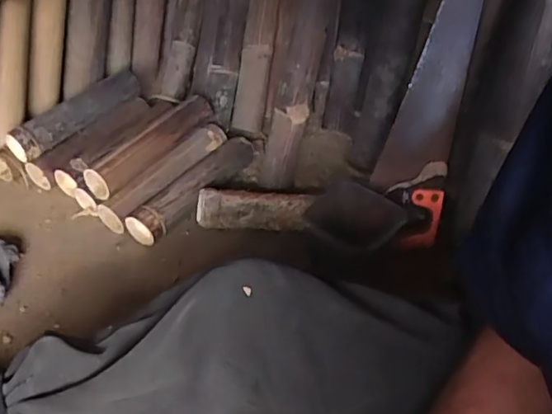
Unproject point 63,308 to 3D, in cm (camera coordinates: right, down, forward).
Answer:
(-29.7, 14.1, 78.4)

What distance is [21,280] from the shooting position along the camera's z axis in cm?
81.3

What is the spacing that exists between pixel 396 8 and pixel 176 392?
628 mm

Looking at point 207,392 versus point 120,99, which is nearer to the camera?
point 207,392

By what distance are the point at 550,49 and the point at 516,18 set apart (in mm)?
64

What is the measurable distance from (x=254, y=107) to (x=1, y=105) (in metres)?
0.464

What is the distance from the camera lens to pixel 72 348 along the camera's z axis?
565 millimetres

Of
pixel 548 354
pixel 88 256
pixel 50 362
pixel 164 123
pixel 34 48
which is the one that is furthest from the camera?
pixel 34 48

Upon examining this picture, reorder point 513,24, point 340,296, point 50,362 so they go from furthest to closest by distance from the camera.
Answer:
point 513,24 > point 50,362 > point 340,296

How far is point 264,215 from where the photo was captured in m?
0.874

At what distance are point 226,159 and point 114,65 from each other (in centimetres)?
37.8

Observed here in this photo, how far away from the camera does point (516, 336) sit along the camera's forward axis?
42.2cm

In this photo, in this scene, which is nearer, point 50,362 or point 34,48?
point 50,362

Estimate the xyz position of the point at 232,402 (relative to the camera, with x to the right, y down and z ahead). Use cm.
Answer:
(-4.4, 19.6, 56.6)

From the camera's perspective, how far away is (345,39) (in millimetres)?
1067

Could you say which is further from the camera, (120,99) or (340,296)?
(120,99)

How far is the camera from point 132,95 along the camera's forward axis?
1.088 metres

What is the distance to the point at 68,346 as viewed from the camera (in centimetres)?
56.9

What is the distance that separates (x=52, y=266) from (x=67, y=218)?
0.104 m

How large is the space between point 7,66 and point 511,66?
80.8 centimetres

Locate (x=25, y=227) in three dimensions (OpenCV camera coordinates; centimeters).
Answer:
(-39.4, 3.2, 88.7)

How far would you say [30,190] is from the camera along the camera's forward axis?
956mm

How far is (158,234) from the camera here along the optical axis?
0.860 m
